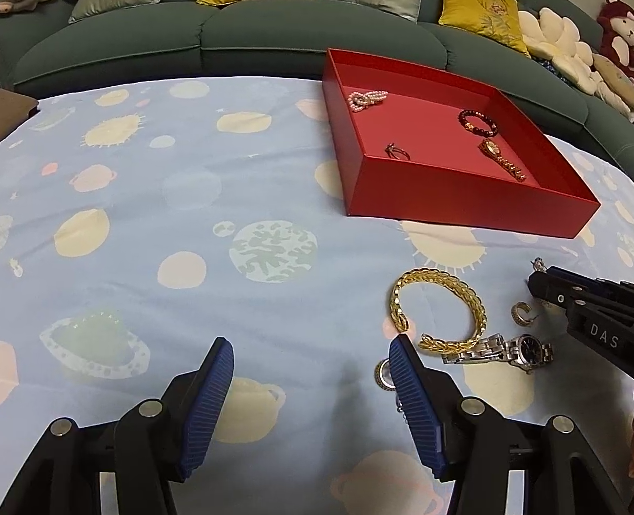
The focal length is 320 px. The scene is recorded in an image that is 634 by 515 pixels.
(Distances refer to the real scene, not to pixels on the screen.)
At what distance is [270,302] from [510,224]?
197 millimetres

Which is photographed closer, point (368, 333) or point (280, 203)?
point (368, 333)

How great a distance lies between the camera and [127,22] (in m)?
0.662

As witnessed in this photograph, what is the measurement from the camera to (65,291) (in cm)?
15.3

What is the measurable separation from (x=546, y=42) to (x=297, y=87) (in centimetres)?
151.7

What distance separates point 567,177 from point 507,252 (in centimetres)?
13.8

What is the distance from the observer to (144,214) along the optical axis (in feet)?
0.648

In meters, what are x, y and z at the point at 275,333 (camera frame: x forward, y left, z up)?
(0.160, 0.021, -0.038)

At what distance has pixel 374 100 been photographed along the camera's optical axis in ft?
1.098

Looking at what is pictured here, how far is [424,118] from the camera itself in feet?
1.119

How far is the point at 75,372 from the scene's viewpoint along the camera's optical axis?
0.413ft

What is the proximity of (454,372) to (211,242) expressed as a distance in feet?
0.521

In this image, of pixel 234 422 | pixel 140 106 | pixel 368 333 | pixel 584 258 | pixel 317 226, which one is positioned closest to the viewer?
pixel 234 422

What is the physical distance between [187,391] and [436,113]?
0.395 metres

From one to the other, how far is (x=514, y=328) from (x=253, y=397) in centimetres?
16.3

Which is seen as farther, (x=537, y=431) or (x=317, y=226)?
(x=317, y=226)

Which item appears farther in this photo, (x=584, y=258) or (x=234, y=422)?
(x=584, y=258)

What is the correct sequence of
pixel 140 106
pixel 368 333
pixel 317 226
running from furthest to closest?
pixel 140 106, pixel 317 226, pixel 368 333

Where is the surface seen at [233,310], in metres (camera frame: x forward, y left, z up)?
(0.165, 0.043, -0.027)

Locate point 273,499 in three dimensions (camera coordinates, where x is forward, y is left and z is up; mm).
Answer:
(109, 18, -102)

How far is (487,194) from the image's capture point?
0.204 meters

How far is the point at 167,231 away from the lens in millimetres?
191

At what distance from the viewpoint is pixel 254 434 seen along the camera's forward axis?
127 mm
